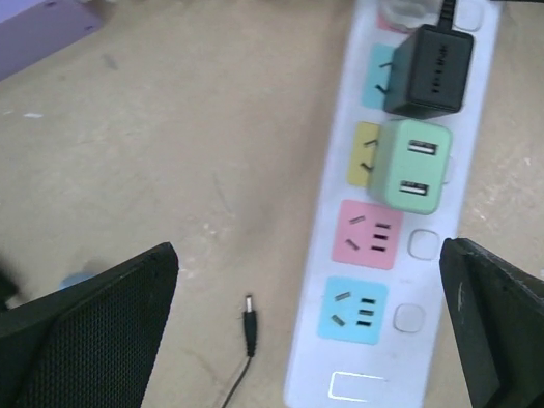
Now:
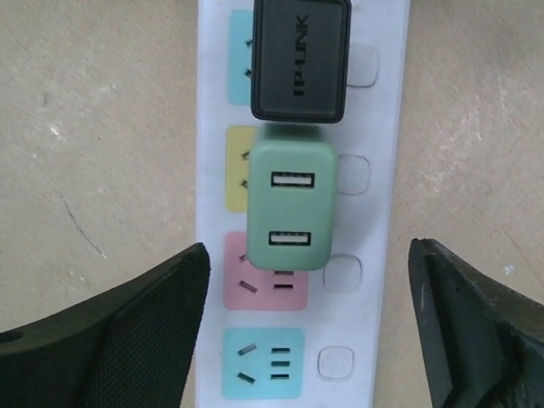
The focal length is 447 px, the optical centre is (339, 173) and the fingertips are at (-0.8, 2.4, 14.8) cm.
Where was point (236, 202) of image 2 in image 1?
[355, 178]
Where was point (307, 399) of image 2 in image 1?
[382, 346]
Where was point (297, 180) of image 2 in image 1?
[424, 149]
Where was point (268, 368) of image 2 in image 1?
[356, 314]
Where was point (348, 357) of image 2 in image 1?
[419, 315]
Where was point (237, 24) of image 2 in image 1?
[376, 53]
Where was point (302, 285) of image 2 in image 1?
[392, 249]
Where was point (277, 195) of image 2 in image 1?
[410, 156]
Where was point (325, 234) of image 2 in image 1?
[437, 189]
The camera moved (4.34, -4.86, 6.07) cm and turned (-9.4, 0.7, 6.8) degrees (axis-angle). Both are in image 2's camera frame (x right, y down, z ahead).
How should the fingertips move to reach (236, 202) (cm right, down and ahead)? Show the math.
Same point in image 1: (355, 178)
Lens distortion: small
Without the rotation = (355, 178) rotated by (9.4, -0.7, -6.8) degrees = (346, 103)
Shift in x = 346 - 236 = 110 px
Pixels from centre = 346 - 339 = 7 px
Depth = (focal length * move right - pixels from centre * move ahead) / shift = (447 * 4.34 - 7 * 6.07) / 110 = (1939.98 - 42.49) / 110 = 1897.49 / 110 = 17.2 cm
Right of the camera = (x - centre x) * depth / focal length = (236 - 339) * 17.2 / 447 = -4.0 cm
Down from the camera = (y - centre y) * depth / focal length = (202 - 173) * 17.2 / 447 = 1.1 cm
From the fingertips = (right, down, depth) - fingertips = (-4.0, 1.1, 17.2) - (-0.8, 2.4, 14.8) = (-3.2, -1.3, 2.4) cm
Between the fingers? no
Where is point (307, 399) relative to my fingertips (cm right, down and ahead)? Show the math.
Same point in image 1: (382, 346)
Lens distortion: small
Without the rotation = (382, 346) rotated by (9.4, -0.7, -6.8) degrees = (390, 260)
Shift in y = 260 - 399 = -139 px
Pixels from centre = 260 - 173 = 87 px
Depth = (focal length * move down - pixels from centre * move ahead) / shift = (447 * (-4.86) - 87 * 6.07) / (-139) = (-2172.42 - 528.09) / (-139) = -2700.51 / (-139) = 19.4 cm
Right of the camera = (x - centre x) * depth / focal length = (307 - 339) * 19.4 / 447 = -1.4 cm
Down from the camera = (y - centre y) * depth / focal length = (399 - 173) * 19.4 / 447 = 9.8 cm
From the fingertips = (right, down, depth) - fingertips = (-1.4, 9.8, 19.4) - (-0.8, 2.4, 14.8) = (-0.6, 7.4, 4.6) cm
Between the fingers? no
